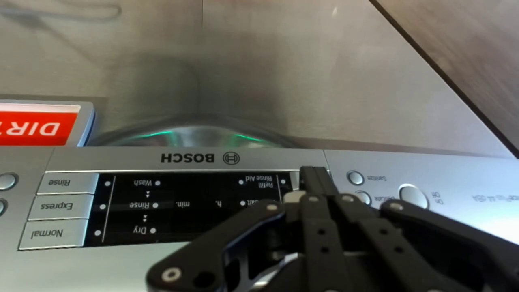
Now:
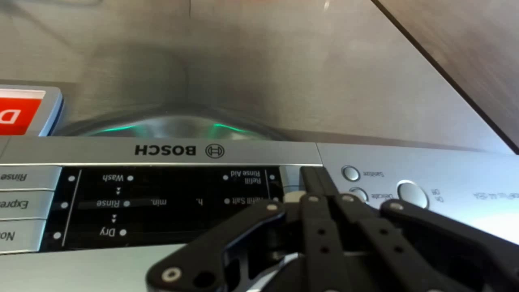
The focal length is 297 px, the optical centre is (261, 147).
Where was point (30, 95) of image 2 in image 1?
[67, 109]
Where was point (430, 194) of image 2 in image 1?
[430, 197]
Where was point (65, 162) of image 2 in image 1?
[101, 169]
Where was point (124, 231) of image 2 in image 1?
[154, 229]
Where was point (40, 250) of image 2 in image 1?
[84, 245]
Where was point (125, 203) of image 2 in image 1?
[154, 205]
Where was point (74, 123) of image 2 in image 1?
[105, 133]
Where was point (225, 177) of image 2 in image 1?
[241, 181]
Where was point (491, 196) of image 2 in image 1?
[490, 199]
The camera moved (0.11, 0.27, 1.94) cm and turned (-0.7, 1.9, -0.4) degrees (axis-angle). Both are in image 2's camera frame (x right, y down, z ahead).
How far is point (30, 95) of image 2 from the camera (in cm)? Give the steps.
Match in image 1: (67, 109)
Lens distortion: small
Without the rotation = (67, 109) rotated by (0.7, -1.9, 0.4) degrees = (53, 103)
Shift in x = 53 − 30 = 23 px
Pixels from centre = 53 − 261 = -208 px
Depth = (focal length × move right − pixels from centre × move ahead) / shift = (297 × 0.11 − (-208) × 1.94) / 23 = (32.67 − (-403.52)) / 23 = 436.19 / 23 = 19.0 cm
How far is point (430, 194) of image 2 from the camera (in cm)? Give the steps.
Match in image 1: (430, 197)
Lens distortion: small
Without the rotation = (430, 197) rotated by (0.7, -1.9, 0.4) degrees = (417, 194)
Shift in x = 417 − 430 = -13 px
Pixels from centre = 417 − 261 = 156 px
Depth = (focal length × move right − pixels from centre × move ahead) / shift = (297 × 0.11 − 156 × 1.94) / (-13) = (32.67 − 302.64) / (-13) = -269.97 / (-13) = 20.8 cm
